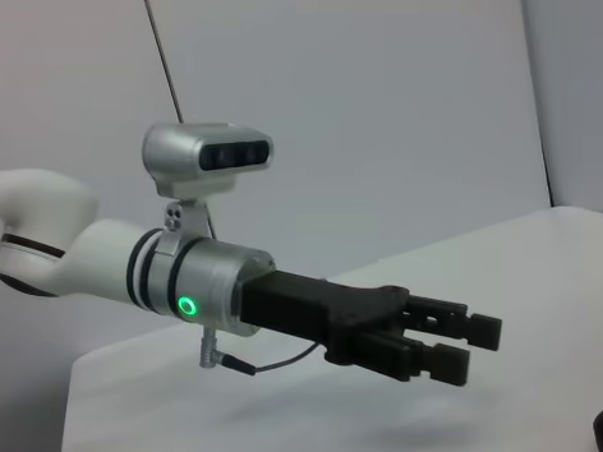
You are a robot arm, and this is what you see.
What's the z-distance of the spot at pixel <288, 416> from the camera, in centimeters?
57.1 cm
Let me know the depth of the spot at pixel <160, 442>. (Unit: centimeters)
57.8 cm
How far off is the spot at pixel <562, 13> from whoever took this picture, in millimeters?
811 mm
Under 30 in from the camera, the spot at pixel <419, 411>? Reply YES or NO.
YES
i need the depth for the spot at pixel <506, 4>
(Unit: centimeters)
85.6 cm
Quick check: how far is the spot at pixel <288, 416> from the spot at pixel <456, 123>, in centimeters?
43.6 cm
